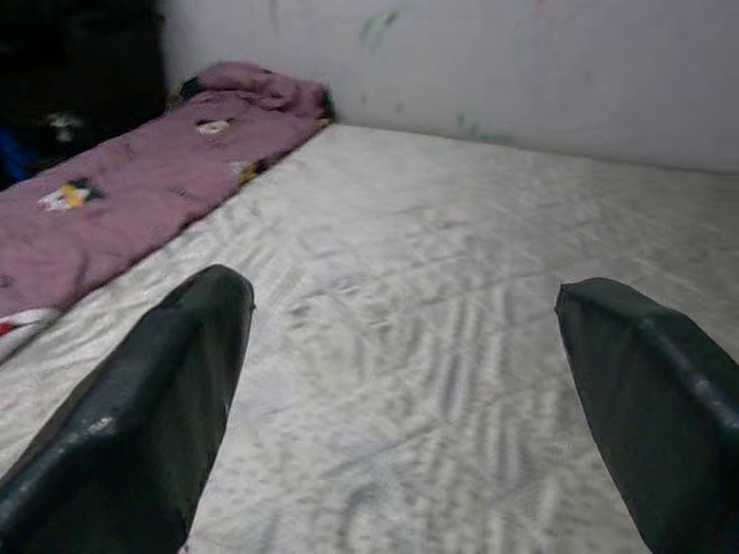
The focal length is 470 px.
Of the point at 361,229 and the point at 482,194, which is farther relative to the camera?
the point at 482,194

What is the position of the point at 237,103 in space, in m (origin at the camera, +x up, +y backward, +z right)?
(0.506, -1.420, -0.401)

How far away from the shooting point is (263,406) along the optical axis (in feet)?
1.794

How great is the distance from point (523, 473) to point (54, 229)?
831 mm

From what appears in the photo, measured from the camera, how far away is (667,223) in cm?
101.5

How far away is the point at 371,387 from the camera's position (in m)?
0.580

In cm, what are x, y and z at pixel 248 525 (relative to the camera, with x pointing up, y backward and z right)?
(-23.4, -43.3, -11.2)

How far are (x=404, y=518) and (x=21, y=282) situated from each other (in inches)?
24.55

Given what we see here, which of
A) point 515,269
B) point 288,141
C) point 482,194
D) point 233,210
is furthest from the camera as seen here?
point 288,141

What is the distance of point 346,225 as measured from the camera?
920 millimetres

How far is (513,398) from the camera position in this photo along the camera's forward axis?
578mm

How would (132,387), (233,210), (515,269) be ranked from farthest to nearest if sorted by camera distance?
(233,210) → (515,269) → (132,387)

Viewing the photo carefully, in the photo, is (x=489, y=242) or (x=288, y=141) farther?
(x=288, y=141)

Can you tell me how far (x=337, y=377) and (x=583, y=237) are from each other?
611mm

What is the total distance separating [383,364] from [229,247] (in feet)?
1.252

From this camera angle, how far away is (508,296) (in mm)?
754

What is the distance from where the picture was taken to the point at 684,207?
1.090 m

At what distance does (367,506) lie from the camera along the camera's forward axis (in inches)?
17.91

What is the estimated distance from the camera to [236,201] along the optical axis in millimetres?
985

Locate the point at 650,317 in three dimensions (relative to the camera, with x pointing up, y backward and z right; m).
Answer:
(-0.007, -0.074, 0.044)

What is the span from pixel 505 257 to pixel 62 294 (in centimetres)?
70.5

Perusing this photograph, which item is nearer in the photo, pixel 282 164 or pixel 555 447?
pixel 555 447

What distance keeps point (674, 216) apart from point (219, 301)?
1197mm
